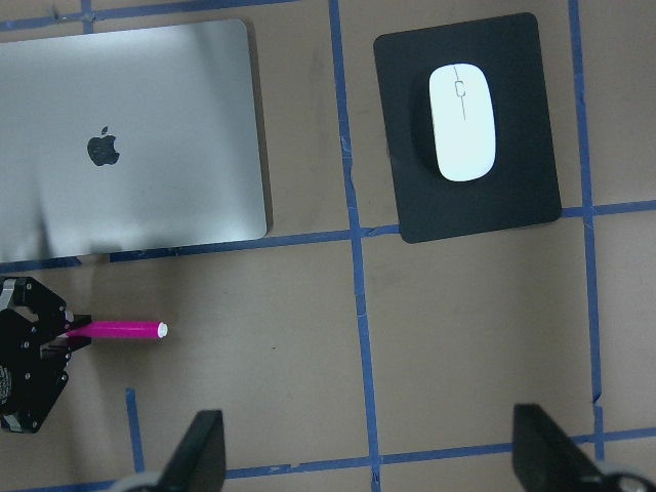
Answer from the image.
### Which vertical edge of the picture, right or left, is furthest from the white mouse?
left

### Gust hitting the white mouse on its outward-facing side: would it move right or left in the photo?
left

